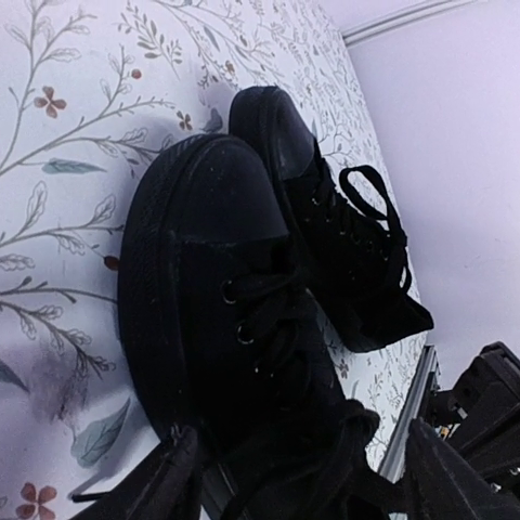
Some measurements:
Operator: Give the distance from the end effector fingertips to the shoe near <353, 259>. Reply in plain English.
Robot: Measured from the fingertips, the shoe near <353, 259> is 6 in away.
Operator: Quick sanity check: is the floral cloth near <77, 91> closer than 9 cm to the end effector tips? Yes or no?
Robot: no
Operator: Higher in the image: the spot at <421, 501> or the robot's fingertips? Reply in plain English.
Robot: In the image, the robot's fingertips appear higher than the spot at <421, 501>.
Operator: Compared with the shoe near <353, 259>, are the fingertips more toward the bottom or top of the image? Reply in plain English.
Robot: The fingertips are closer to the bottom edge than the shoe near <353, 259>.
